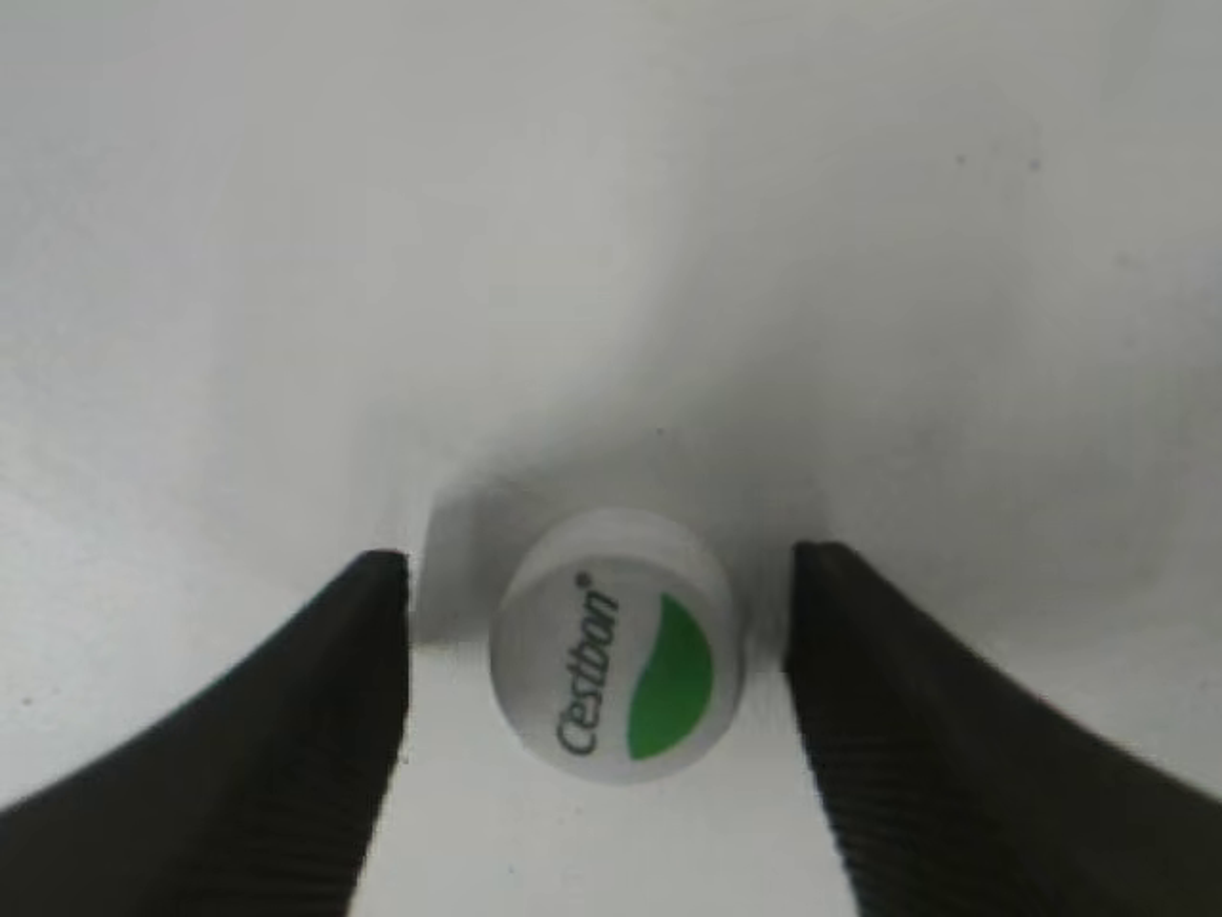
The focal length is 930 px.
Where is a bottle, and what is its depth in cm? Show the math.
Pixel: (617, 629)
Edges: (616, 511), (616, 782)
Apparent span = 782 - 511 = 271 px
Real span ~ 3.3 cm
Distance from the camera = focal length * real span / apparent span = 930 * 3.3 / 271 = 11.3 cm
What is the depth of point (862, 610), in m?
0.098
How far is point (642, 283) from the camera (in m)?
0.112
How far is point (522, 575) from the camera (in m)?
0.113
